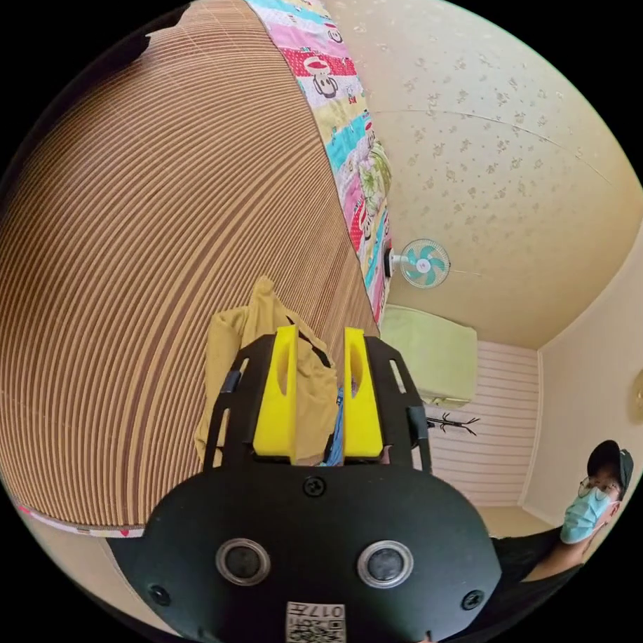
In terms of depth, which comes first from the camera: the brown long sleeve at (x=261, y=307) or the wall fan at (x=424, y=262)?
the brown long sleeve

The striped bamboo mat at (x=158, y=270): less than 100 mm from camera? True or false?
false

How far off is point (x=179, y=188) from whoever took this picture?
approx. 164 mm

